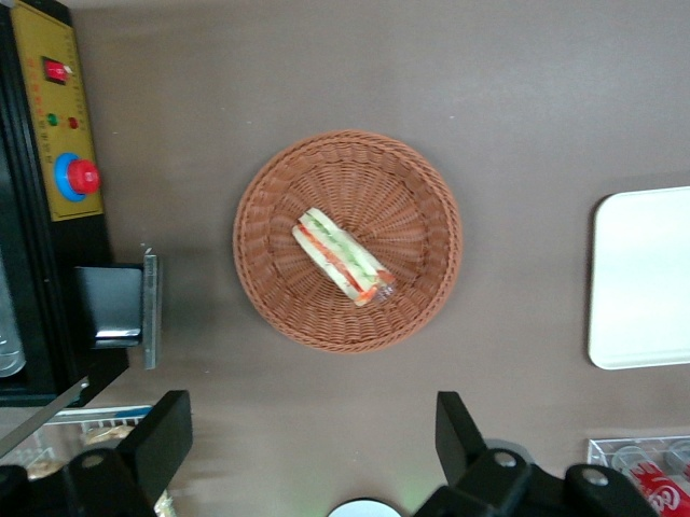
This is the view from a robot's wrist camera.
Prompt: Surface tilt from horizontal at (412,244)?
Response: 2 degrees

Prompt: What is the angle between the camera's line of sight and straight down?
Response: 14 degrees

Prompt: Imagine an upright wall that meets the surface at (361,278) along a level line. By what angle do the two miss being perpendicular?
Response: 37 degrees

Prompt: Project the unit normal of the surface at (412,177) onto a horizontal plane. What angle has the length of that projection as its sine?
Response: 63 degrees

